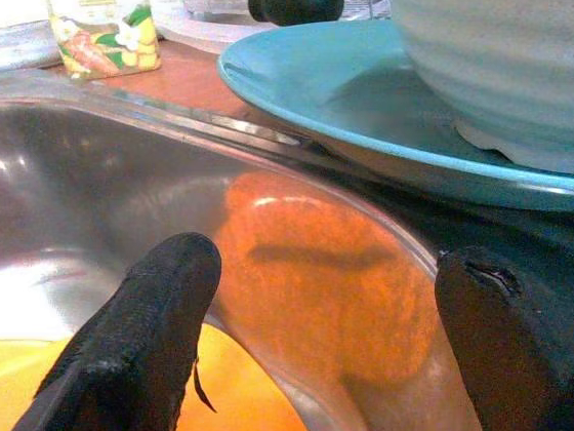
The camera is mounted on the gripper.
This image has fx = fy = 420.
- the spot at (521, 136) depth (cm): 14.0
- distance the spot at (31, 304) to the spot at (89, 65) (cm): 18.7
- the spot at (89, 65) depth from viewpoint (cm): 32.1
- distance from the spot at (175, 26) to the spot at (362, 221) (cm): 32.5
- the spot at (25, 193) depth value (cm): 29.5
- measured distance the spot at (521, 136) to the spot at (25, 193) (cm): 30.9
